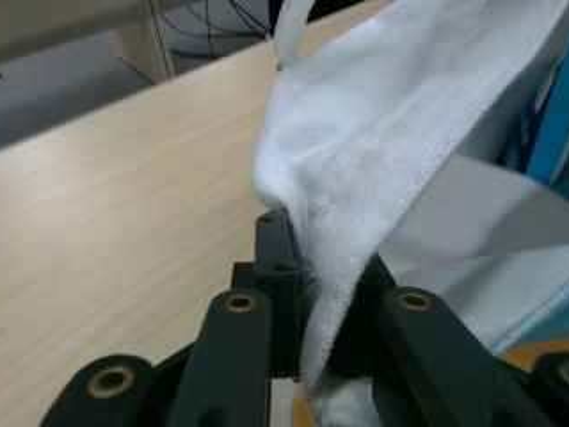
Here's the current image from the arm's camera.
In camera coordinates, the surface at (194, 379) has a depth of 5.3 cm.
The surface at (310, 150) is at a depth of 13.9 cm.
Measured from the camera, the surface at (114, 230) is 28.5 cm away.
